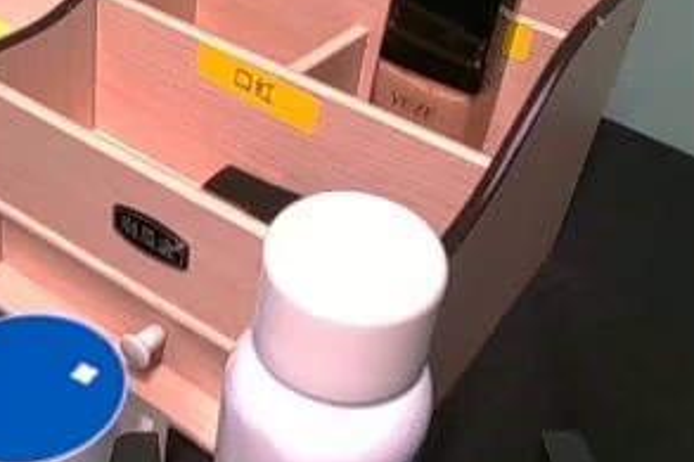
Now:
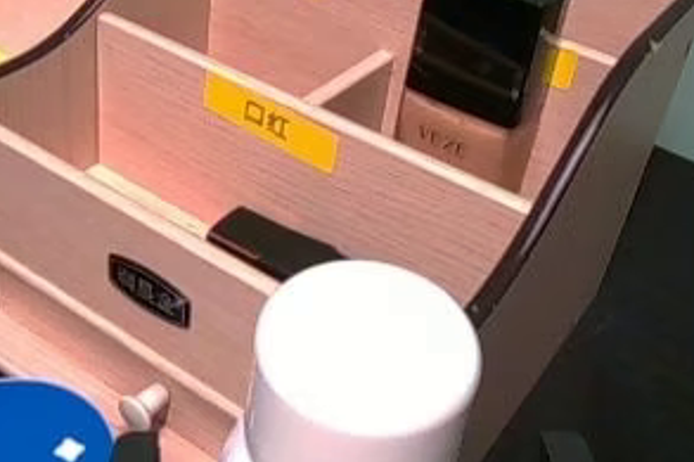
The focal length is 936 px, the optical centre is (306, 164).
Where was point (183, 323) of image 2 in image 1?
[181, 266]
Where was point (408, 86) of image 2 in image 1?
[382, 56]
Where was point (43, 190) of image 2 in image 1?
[53, 148]
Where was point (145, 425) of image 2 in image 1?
[144, 362]
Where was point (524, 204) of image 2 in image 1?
[485, 159]
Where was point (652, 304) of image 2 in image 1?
[601, 260]
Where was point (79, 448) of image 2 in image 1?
[93, 372]
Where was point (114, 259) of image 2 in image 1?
[119, 209]
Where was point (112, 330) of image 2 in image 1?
[115, 275]
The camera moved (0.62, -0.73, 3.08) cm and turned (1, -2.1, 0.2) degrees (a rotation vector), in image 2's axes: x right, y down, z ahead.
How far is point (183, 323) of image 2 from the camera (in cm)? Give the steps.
In image 1: (181, 266)
Lens distortion: small
Without the rotation = (181, 266) rotated by (-1, 2.1, -0.2) degrees = (216, 282)
Shift in y = 282 - 323 = -41 px
Pixels from centre = 282 - 164 = 118 px
Depth = (focal length * move down - pixels from centre * move ahead) / shift = (936 * (-0.73) - 118 * 3.08) / (-41) = (-683.28 - 363.44) / (-41) = -1046.72 / (-41) = 25.5 cm
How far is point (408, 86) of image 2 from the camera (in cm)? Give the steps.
In image 1: (382, 56)
Lens distortion: small
Without the rotation = (382, 56) rotated by (-1, 2.1, -0.2) degrees = (416, 72)
Shift in y = 72 - 86 = -14 px
Pixels from centre = 72 - 164 = -92 px
Depth = (focal length * move down - pixels from centre * move ahead) / shift = (936 * (-0.73) - (-92) * 3.08) / (-14) = (-683.28 - (-283.36)) / (-14) = -399.92 / (-14) = 28.6 cm
